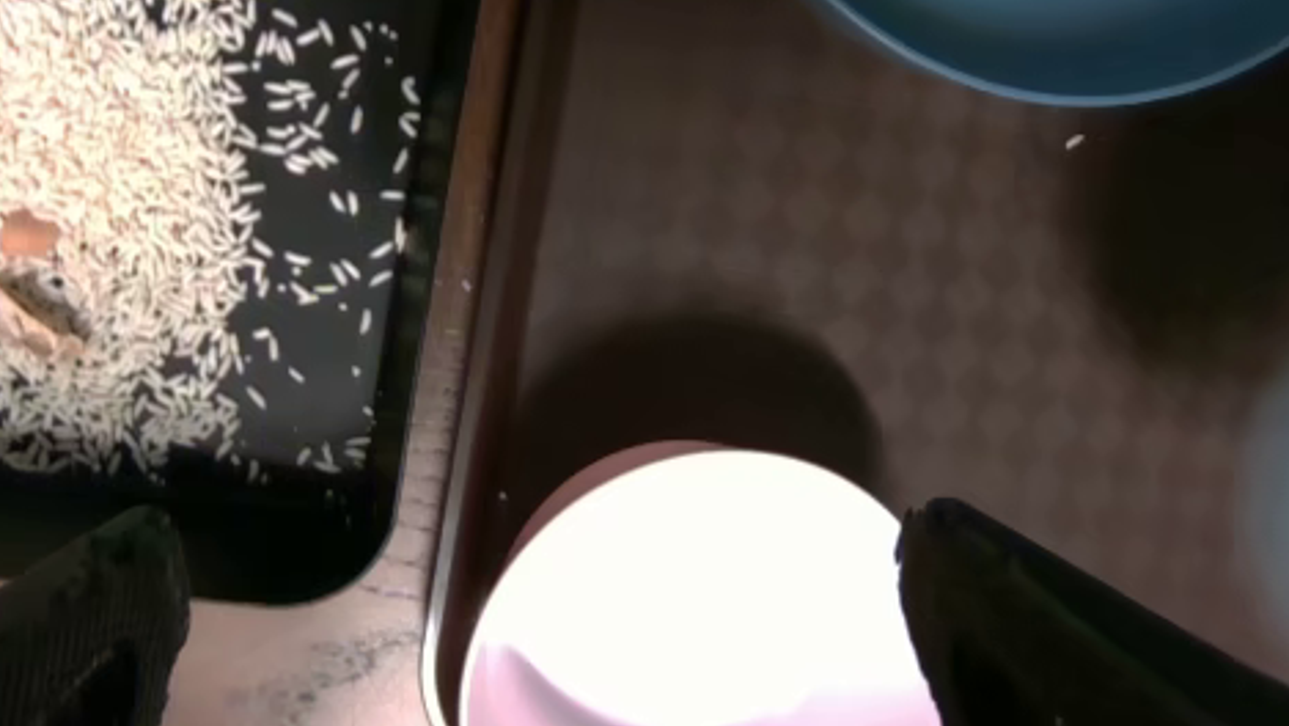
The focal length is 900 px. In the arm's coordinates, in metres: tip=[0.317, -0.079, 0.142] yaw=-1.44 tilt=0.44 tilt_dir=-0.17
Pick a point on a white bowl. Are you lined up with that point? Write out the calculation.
White bowl: at (691, 603)
Where the gripper would land: (459, 336)
Offset right in the picture ≈ 0.066 m
Offset up in the picture ≈ -0.077 m
Picture right, in the arm's axes = (cos(yaw), sin(yaw)) = (cos(-1.44), sin(-1.44)) = (0.130, -0.991)
Picture up, in the arm's axes = (-sin(yaw), cos(yaw)) = (0.991, 0.130)
Move = offset right · picture right + offset up · picture up = 0.066 · (0.130, -0.991) + (-0.077) · (0.991, 0.130) = (-0.068, -0.075) m
Goal = tip + move = (0.317, -0.079) + (-0.068, -0.075) = (0.249, -0.154) m
Length of the move = √((-0.068)² + (-0.075)²) = 0.101 m
Lined up (within 0.02 m)? 0.101 ≥ 0.02, so no
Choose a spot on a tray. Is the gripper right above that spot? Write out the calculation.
Tray: at (284, 523)
Where the gripper would land: (459, 336)
Offset right in the picture ≈ -0.046 m
Offset up in the picture ≈ -0.048 m
Picture right, in the arm's axes = (cos(yaw), sin(yaw)) = (cos(-1.44), sin(-1.44)) = (0.130, -0.991)
Picture up, in the arm's axes = (-sin(yaw), cos(yaw)) = (0.991, 0.130)
Move = offset right · picture right + offset up · picture up = -0.046 · (0.130, -0.991) + (-0.048) · (0.991, 0.130) = (-0.054, 0.039) m
Goal = tip + move = (0.317, -0.079) + (-0.054, 0.039) = (0.263, -0.040) m
Length of the move = √((-0.054)² + 0.039²) = 0.067 m
Lined up (within 0.02 m)? 0.067 ≥ 0.02, so no
